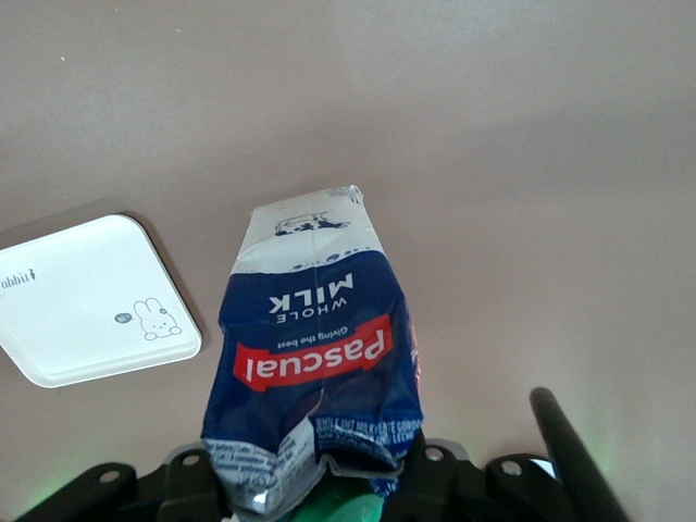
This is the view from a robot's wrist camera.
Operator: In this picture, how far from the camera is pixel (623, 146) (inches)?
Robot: It's about 16.7 inches away.
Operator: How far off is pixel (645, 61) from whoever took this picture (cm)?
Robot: It's about 39.1 centimeters away.
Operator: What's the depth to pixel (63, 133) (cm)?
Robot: I'd say 47.7 centimeters.
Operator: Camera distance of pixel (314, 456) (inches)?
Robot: Approximately 4.2 inches.
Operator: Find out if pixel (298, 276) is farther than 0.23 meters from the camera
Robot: Nope
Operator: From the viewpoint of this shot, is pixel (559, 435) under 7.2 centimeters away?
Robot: Nope
